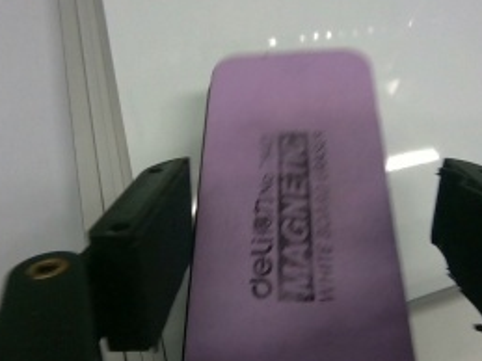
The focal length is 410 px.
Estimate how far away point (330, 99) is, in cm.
13.4
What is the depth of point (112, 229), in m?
0.072
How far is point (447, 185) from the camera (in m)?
0.094
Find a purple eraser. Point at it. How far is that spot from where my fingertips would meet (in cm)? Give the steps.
Where the fingertips would meet: at (311, 200), depth ≈ 11.4 cm
Purple eraser: at (298, 319), depth ≈ 8.5 cm
Forward = object depth − fingertip depth = 8.5 − 11.4 = -2.9 cm
Right of the fingertips ≈ -0.5 cm
Down from the fingertips ≈ 2.3 cm
Distance = √(forward² + right² + down²) = √((-2.9)² + (-0.5)² + 2.3²) = 3.7 cm
